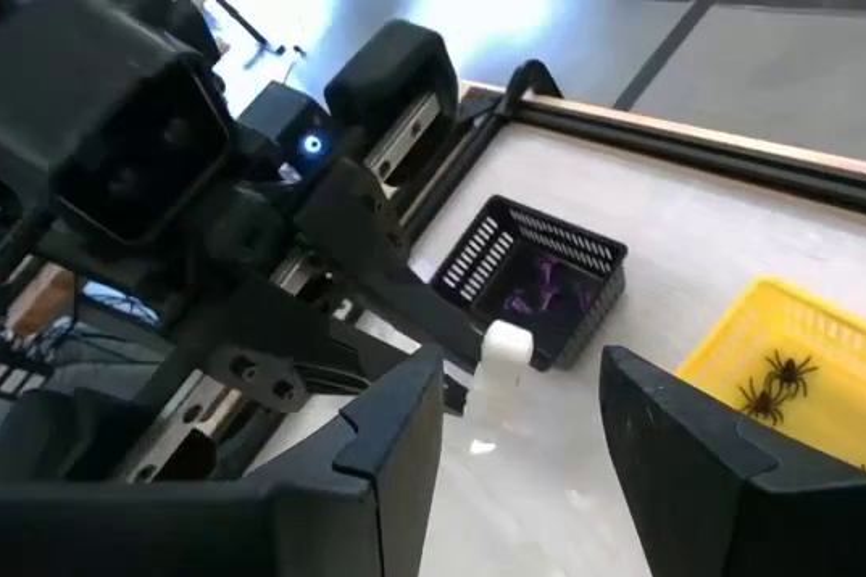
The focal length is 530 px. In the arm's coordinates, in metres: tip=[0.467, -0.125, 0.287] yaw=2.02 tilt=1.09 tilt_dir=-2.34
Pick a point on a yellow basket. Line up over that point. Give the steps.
Yellow basket: pixel (826, 387)
Going straight down, the gripper lands at: (770, 560)
Error right in the picture ≈ 0.059 m
Error up in the picture ≈ 0.090 m
Picture right, in the arm's axes = (cos(yaw), sin(yaw)) = (cos(2.02), sin(2.02)) = (-0.434, 0.901)
Picture up, in the arm's axes = (-sin(yaw), cos(yaw)) = (-0.901, -0.434)
Move = error right × picture right + error up × picture up = 0.059 × (-0.434, 0.901) + 0.090 × (-0.901, -0.434) = (-0.107, 0.014) m
Goal = tip + move = (0.467, -0.125) + (-0.107, 0.014) = (0.360, -0.111) m
Distance to move = √((-0.107)² + 0.014²) = 0.108 m
Lined up before moving (within 0.02 m)? 0.108 ≥ 0.02, so no
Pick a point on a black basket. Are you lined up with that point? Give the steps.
Black basket: pixel (536, 282)
Going straight down, the gripper lands at: (770, 560)
Error right in the picture ≈ -0.125 m
Error up in the picture ≈ 0.235 m
Picture right, in the arm's axes = (cos(yaw), sin(yaw)) = (cos(2.02), sin(2.02)) = (-0.434, 0.901)
Picture up, in the arm's axes = (-sin(yaw), cos(yaw)) = (-0.901, -0.434)
Move = error right × picture right + error up × picture up = -0.125 × (-0.434, 0.901) + 0.235 × (-0.901, -0.434) = (-0.157, -0.215) m
Goal = tip + move = (0.467, -0.125) + (-0.157, -0.215) = (0.310, -0.340) m
Distance to move = √((-0.157)² + (-0.215)²) = 0.266 m
Lined up (within 0.02 m)? 0.266 ≥ 0.02, so no
